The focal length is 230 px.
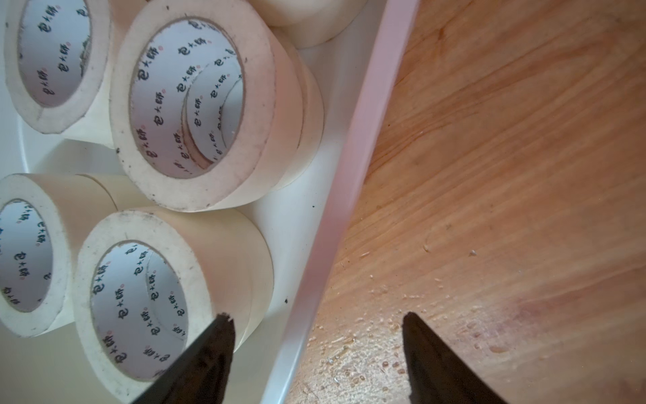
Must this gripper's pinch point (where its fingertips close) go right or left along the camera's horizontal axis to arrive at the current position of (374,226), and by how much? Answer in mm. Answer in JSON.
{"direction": "right", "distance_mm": 42}

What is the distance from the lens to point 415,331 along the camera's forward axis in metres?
0.084

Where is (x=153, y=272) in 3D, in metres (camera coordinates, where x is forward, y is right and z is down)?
(0.159, -0.116, 0.049)

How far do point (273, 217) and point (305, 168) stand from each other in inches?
1.79

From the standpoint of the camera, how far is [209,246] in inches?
5.08

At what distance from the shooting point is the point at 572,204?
13.4 centimetres

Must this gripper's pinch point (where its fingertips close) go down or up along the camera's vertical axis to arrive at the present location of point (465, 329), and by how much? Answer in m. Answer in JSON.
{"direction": "down", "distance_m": 0.032}

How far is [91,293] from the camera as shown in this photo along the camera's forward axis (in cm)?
14.2

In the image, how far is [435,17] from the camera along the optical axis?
15.2 cm

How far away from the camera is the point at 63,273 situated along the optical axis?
0.493 feet

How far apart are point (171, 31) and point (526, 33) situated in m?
0.207

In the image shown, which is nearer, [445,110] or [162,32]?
[162,32]

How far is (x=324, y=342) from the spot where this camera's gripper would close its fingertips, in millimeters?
103

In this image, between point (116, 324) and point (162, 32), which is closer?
point (162, 32)

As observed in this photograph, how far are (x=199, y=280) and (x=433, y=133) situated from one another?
166 millimetres

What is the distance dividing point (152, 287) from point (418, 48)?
24.1 cm

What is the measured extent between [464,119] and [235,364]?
0.833ft

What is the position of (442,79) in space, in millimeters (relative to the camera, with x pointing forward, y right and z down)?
(152, 85, -74)

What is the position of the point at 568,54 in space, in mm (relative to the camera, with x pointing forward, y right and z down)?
(133, 148, -79)

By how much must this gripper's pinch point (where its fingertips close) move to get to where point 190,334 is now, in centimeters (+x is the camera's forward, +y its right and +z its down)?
(2.4, -6.7, 1.6)

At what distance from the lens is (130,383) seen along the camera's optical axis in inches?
5.31

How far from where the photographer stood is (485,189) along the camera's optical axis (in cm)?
14.7

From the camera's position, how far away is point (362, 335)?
17.2cm

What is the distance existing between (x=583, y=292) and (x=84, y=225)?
317 millimetres
